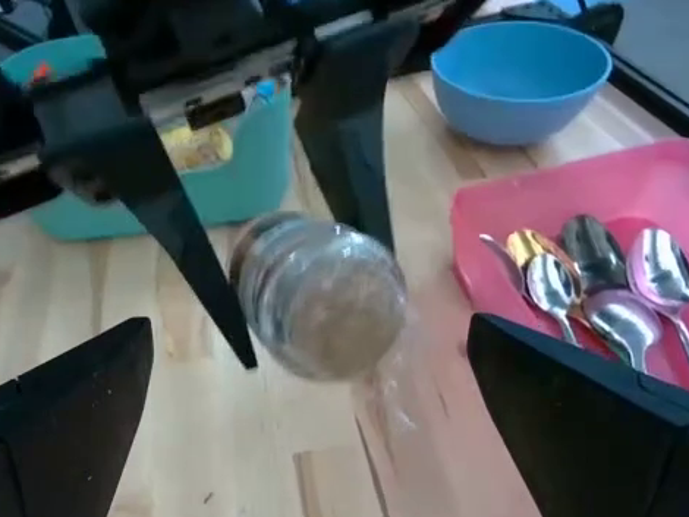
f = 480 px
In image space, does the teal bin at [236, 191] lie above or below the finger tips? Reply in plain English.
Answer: In the image, the teal bin at [236, 191] is above the finger tips.
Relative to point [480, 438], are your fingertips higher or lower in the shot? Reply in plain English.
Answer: In the shot, the fingertips appear higher than point [480, 438].
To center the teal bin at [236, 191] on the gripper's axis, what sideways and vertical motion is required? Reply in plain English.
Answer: Go 4.7 cm to the left and 3.3 cm down.
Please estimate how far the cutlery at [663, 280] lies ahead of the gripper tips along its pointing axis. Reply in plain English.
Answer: Estimated 19.6 cm.
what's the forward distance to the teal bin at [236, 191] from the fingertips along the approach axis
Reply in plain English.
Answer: Around 30.9 cm forward.
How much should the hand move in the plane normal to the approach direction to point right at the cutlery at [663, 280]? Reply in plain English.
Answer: The in-plane displacement from the gripper axis to the cutlery at [663, 280] amounts to 24.7 cm to the right and 6.8 cm down.
